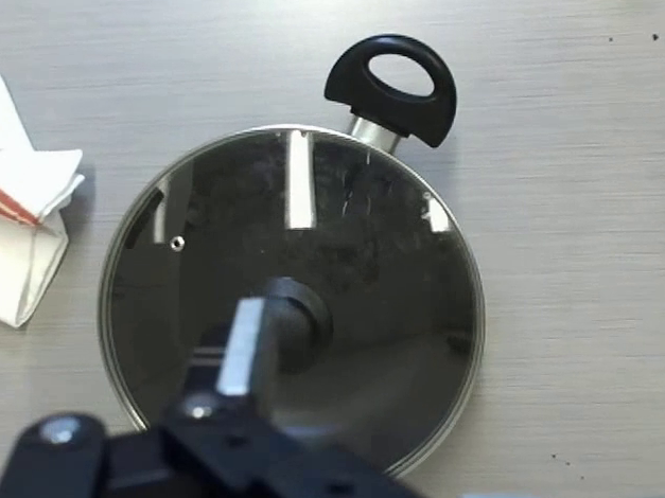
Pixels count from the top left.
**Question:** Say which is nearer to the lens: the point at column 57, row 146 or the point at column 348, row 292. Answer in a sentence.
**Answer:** Between the point at column 57, row 146 and the point at column 348, row 292, the one closer to the camera is the point at column 348, row 292.

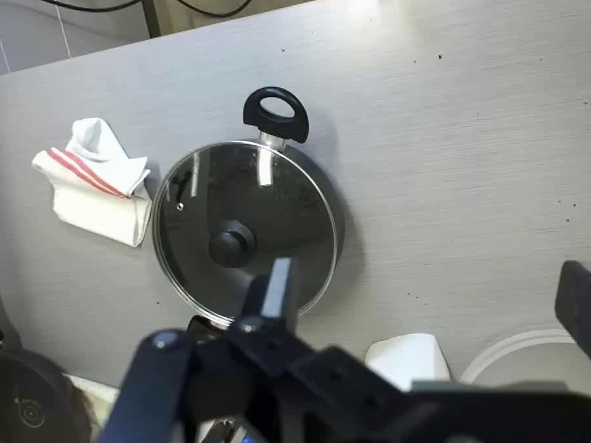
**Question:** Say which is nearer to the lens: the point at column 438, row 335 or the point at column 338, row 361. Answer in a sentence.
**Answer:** Between the point at column 438, row 335 and the point at column 338, row 361, the one closer to the camera is the point at column 338, row 361.

